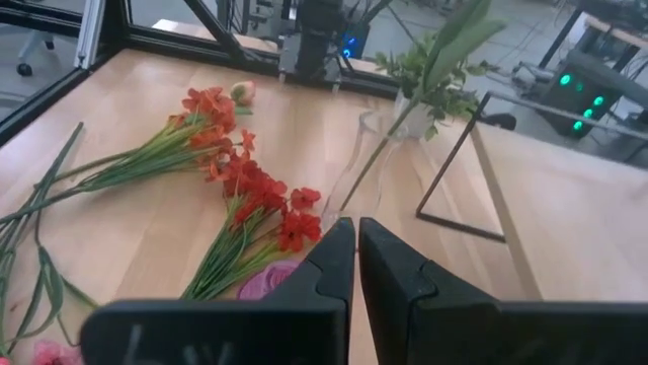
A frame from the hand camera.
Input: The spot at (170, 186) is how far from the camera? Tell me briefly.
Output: Seen from the camera, the spot at (170, 186) lies at a depth of 37.2 cm.
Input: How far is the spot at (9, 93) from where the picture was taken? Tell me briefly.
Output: Looking through the camera, the spot at (9, 93) is about 156.2 cm away.
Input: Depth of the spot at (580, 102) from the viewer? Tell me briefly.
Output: The spot at (580, 102) has a depth from the camera of 297.3 cm.
